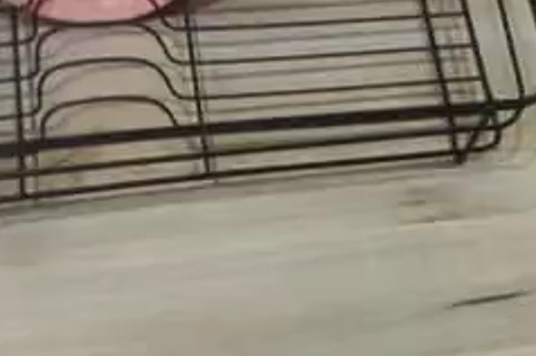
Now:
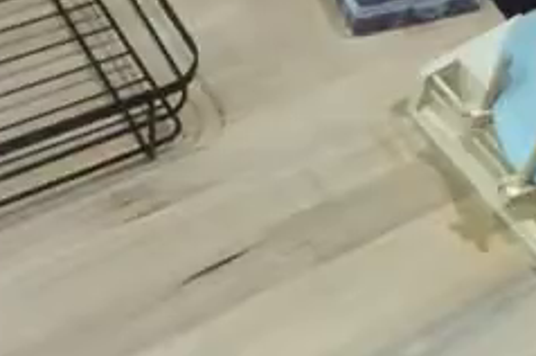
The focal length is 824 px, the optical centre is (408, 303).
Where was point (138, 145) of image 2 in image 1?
[451, 147]
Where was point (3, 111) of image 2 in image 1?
[331, 71]
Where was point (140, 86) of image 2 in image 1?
[472, 86]
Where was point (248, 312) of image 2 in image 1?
out of view
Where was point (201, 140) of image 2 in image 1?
[515, 158]
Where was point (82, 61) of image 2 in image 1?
[422, 41]
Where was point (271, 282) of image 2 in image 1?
out of view
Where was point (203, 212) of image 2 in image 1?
[493, 238]
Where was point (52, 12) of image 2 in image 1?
out of view
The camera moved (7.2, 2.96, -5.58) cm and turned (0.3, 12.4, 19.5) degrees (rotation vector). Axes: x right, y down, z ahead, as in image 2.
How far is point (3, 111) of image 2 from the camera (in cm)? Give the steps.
Match in image 1: (331, 71)
Lens distortion: small
Without the rotation = (331, 71) rotated by (-0.3, -12.4, -19.5) degrees = (70, 135)
Parallax in x = 70 - 3 = 67 px
Pixels from centre = 70 - 408 = -338 px
Depth = (focal length · move right - pixels from centre · move ahead) / parallax = (824 · 7.2 - (-338) · (-5.58)) / 67 = (5932.8 - 1886.04) / 67 = 4046.76 / 67 = 60.4 cm
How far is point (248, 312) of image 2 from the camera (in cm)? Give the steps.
Match in image 1: out of view, so can't triangulate
Estimated depth ≈ 57.6 cm
